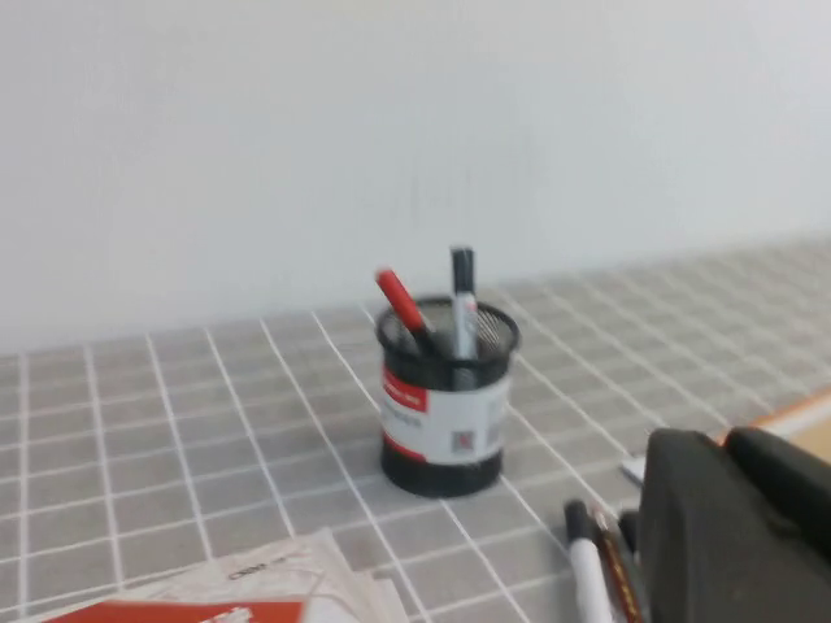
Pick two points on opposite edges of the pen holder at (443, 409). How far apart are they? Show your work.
True span ≈ 7.7 cm
Edges: (383, 403), (506, 399)
Span in pixels = √((506 − 383)² + (403 − 399)²) = 123 px
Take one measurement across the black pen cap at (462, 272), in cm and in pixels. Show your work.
True span ≈ 2.7 cm
Edges: (462, 247), (462, 291)
Span in pixels = 291 − 247 = 44 px
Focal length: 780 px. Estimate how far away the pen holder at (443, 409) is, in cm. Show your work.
Depth = focal length × true span / span in pixels = 780 × 7.7 / 123 = 48.8 cm
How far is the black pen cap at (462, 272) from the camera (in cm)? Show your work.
Depth = focal length × true span / span in pixels = 780 × 2.7 / 44 = 47.9 cm
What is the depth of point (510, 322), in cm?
50.3
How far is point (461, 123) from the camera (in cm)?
72.8
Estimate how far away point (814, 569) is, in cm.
7.7
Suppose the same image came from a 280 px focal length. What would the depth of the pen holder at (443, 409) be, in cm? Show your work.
Depth = focal length × true span / span in pixels = 280 × 7.7 / 123 = 17.5 cm
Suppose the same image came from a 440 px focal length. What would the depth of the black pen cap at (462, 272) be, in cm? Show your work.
Depth = focal length × true span / span in pixels = 440 × 2.7 / 44 = 27.0 cm
